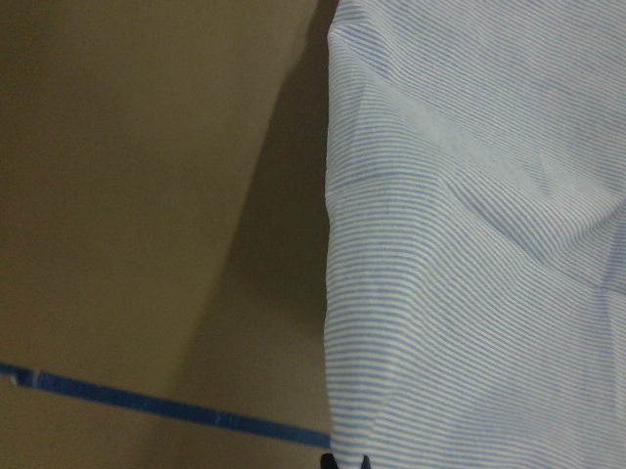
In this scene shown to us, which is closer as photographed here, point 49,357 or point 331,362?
point 331,362

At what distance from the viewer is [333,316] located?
0.202 m

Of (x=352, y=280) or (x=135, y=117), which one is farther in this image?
(x=135, y=117)

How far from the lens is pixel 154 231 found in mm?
267

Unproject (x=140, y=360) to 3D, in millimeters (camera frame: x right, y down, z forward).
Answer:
(-104, 74, 272)

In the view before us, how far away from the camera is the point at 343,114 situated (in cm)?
24.2

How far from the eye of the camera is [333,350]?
195 mm

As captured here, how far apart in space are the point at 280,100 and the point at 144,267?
0.127 metres

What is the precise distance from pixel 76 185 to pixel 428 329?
0.690ft

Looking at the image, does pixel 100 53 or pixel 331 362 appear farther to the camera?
pixel 100 53

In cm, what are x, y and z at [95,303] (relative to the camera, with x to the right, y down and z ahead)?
(-12.7, 3.9, 26.5)

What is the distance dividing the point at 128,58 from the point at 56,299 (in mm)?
145

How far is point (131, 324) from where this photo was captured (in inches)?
10.60

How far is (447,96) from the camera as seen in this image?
0.893 feet

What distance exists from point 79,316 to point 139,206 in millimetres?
72

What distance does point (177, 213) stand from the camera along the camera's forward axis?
10.60 inches

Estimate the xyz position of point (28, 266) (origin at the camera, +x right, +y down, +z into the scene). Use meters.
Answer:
(-0.161, 0.017, 0.257)

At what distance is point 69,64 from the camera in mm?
256

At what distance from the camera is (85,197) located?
26.0 centimetres

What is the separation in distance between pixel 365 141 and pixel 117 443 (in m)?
0.220

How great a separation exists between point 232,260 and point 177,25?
0.140 meters
